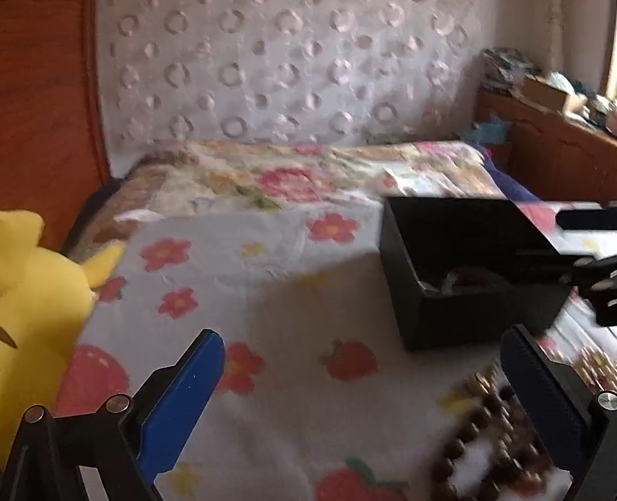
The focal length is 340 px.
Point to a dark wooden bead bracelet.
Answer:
[482, 457]

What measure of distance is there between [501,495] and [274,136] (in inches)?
81.76

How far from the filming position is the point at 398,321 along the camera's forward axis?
0.787 feet

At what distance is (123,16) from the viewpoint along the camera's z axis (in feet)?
4.735

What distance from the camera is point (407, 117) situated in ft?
6.561

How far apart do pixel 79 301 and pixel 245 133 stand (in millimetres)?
1698

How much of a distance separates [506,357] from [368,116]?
83.23 inches

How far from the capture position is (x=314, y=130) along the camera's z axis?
2.025m

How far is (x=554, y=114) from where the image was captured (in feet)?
4.339

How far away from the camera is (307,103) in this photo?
1.920m

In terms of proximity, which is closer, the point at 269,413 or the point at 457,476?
the point at 457,476

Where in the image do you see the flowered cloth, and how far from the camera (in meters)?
(280, 357), 0.222 meters

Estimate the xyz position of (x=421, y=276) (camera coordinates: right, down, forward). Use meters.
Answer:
(0.092, 0.022, 0.273)

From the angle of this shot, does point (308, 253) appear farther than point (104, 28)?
No

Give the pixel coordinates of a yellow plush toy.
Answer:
(12, 318)

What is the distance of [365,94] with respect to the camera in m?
1.919

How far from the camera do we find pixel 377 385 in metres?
0.201

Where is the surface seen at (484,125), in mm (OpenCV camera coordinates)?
(961, -694, 1636)

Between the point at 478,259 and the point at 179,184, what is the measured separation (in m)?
0.931

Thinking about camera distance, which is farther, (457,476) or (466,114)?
(466,114)
